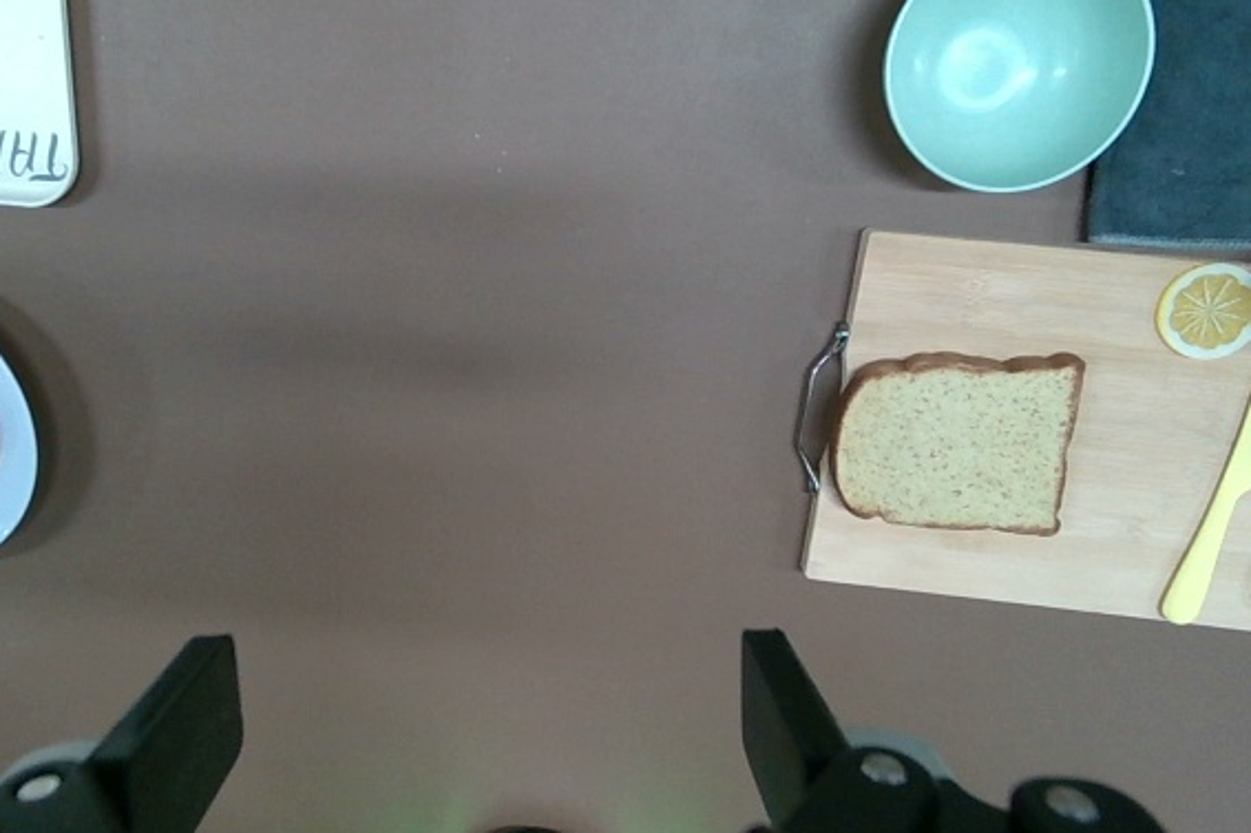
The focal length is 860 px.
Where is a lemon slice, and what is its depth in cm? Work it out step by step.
Position in the image: (1203, 308)
Opposite edges: (1203, 266), (1203, 359)
Size in pixels = 359 - 266 = 93 px
True size ≈ 5.7 cm
Distance = focal length × true size / size in pixels = 860 × 5.7 / 93 = 52.7 cm
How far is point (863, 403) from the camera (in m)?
0.519
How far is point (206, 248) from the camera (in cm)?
56.0
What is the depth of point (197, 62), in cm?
52.9
